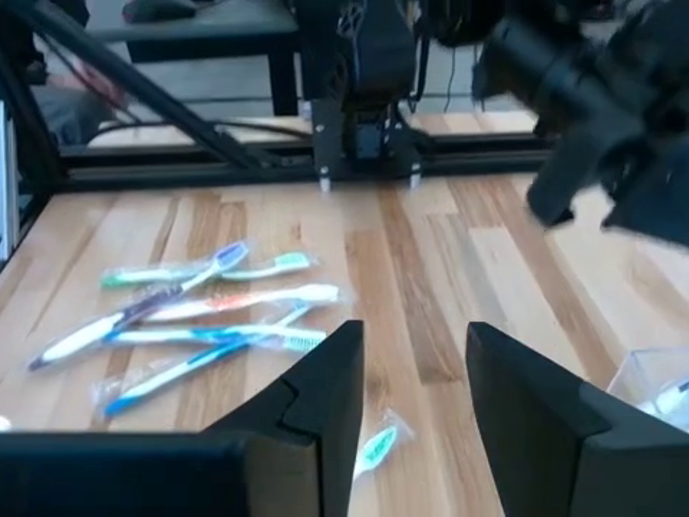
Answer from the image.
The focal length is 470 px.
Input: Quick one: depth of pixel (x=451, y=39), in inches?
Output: 12.3in
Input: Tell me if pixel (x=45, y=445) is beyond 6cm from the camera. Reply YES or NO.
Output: NO
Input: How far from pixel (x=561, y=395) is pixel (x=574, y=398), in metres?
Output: 0.002m
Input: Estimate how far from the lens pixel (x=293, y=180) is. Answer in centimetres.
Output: 55.5cm
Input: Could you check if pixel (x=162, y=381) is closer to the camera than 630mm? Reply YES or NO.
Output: YES
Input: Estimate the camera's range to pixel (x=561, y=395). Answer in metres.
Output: 0.067m
